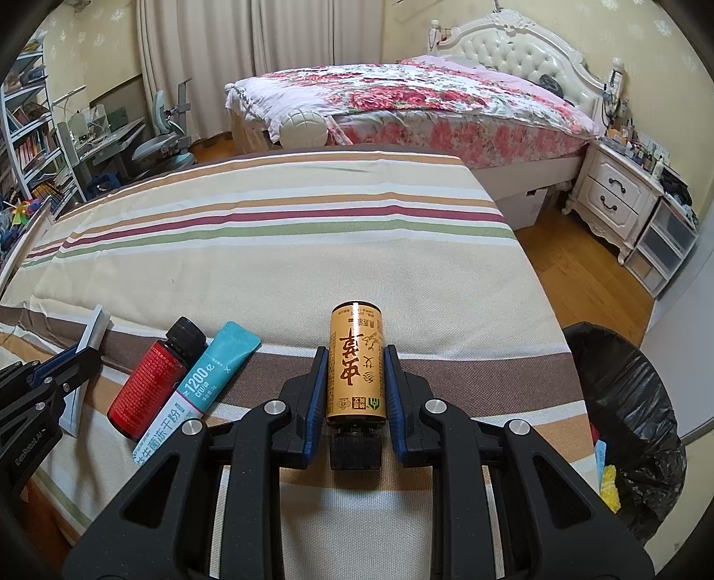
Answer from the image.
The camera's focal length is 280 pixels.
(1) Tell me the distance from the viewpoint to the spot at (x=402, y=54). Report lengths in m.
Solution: 2.21m
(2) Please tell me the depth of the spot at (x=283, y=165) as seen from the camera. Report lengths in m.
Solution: 0.27m
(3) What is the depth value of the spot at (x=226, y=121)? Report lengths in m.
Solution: 2.11m
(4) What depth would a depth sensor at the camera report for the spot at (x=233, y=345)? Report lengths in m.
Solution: 0.13m
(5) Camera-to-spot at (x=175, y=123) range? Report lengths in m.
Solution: 1.50m
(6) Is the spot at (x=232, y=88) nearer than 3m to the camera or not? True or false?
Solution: true
